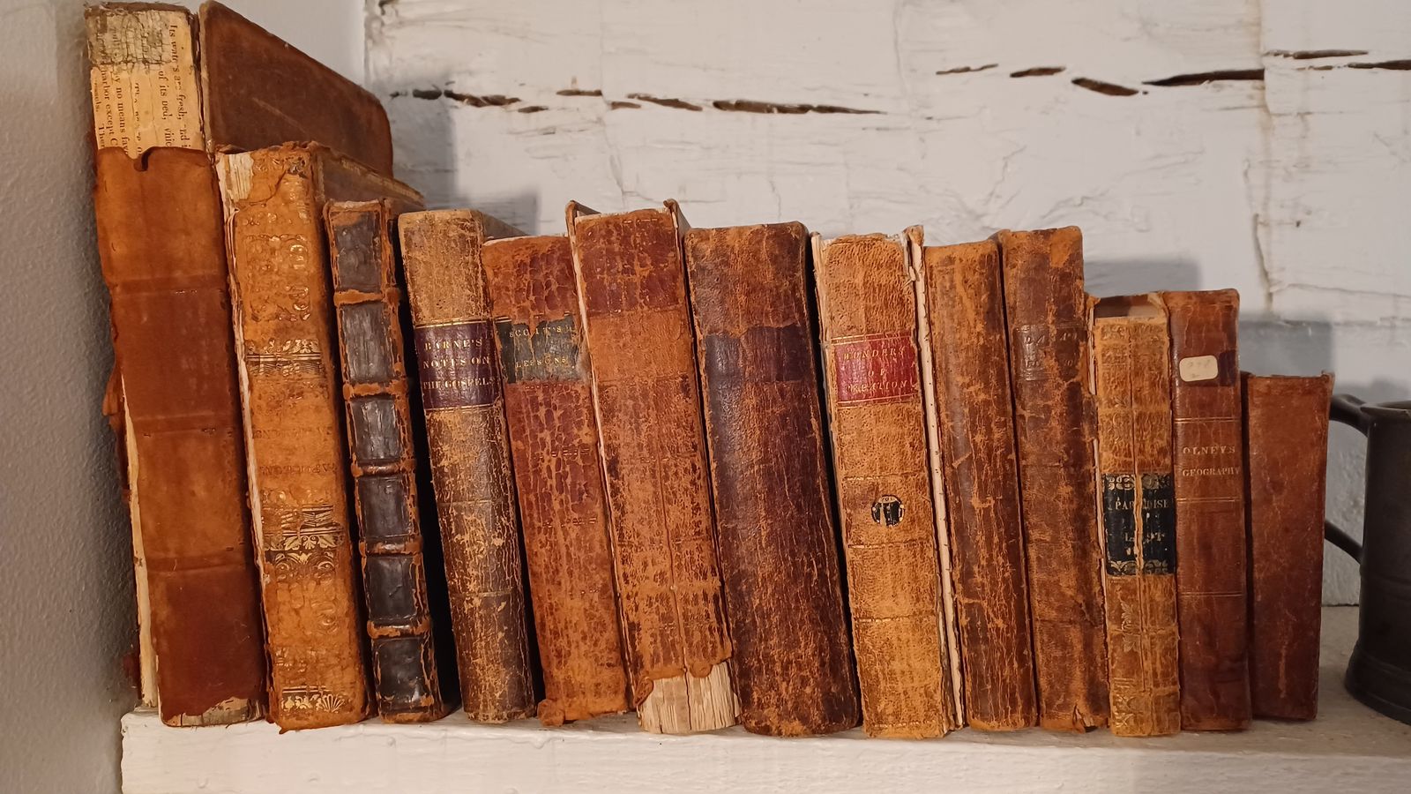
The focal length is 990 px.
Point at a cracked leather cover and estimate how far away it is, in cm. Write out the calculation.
Position in the image: (771, 478)
Edge pixels: (741, 228), (801, 732)
Apparent span = √((801 - 741)² + (732 - 228)²) = 508 px
Real span ≈ 18.5 cm
Distance from the camera = focal length · real span / apparent span = 990 · 18.5 / 508 = 36.1 cm
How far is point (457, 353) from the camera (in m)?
0.369
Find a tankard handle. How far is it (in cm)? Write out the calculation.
Position in the image: (1363, 424)
Edge pixels: (1344, 550), (1349, 394)
Apparent span = √((1349 - 1344)² + (550 - 394)²) = 156 px
Real span ≈ 6.0 cm
Distance from the camera = focal length · real span / apparent span = 990 · 6.0 / 156 = 38.1 cm
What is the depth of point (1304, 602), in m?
0.355
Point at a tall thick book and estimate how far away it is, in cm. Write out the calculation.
Position in the image: (298, 420)
Edge pixels: (286, 145), (315, 725)
Apparent span = √((315 - 286)² + (725 - 145)²) = 581 px
Real span ≈ 21.5 cm
Distance from the camera = focal length · real span / apparent span = 990 · 21.5 / 581 = 36.6 cm
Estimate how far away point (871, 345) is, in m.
0.357
